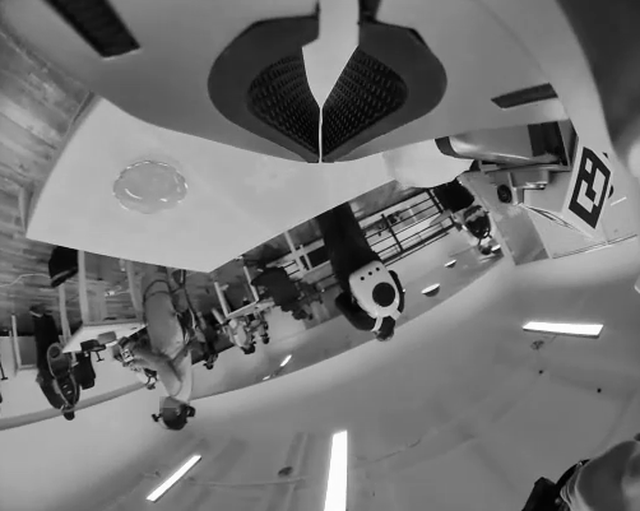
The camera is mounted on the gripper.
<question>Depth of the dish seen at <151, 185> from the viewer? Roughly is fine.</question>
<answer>31 cm</answer>
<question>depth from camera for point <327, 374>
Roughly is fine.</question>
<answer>292 cm</answer>
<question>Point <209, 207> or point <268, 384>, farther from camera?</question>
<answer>point <268, 384></answer>
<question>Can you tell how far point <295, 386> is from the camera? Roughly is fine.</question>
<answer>296 cm</answer>
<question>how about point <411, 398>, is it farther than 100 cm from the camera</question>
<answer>yep</answer>
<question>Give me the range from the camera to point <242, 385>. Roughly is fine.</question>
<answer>322 cm</answer>
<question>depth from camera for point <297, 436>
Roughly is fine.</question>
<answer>267 cm</answer>
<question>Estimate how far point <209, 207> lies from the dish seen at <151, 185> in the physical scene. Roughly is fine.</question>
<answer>19 cm</answer>
